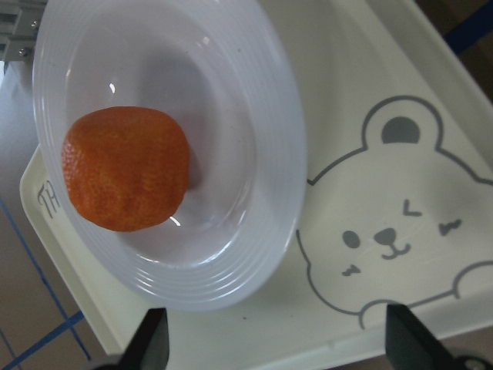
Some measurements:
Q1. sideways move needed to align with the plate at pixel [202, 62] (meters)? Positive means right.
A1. -0.039

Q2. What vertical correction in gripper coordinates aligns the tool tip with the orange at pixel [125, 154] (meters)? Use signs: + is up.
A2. 0.070

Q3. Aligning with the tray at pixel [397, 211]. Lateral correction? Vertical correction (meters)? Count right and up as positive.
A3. (0.062, 0.042)

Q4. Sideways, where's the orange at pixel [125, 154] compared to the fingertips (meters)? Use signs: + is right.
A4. -0.080

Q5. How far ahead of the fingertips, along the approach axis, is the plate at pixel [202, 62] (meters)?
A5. 0.065

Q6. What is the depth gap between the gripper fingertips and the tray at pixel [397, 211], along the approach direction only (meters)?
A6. 0.022

